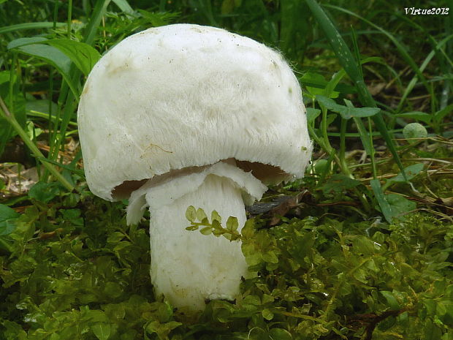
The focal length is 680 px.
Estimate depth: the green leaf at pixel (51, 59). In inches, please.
Close to 10.9 inches.

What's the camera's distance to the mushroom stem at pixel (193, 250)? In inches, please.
9.7 inches from the camera.

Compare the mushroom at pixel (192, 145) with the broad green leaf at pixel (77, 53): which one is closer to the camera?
Looks like the mushroom.

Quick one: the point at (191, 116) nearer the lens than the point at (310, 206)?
Yes.

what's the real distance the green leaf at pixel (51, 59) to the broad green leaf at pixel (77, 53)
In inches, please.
Straight line: 0.5 inches.

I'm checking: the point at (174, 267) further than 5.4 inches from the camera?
Yes.

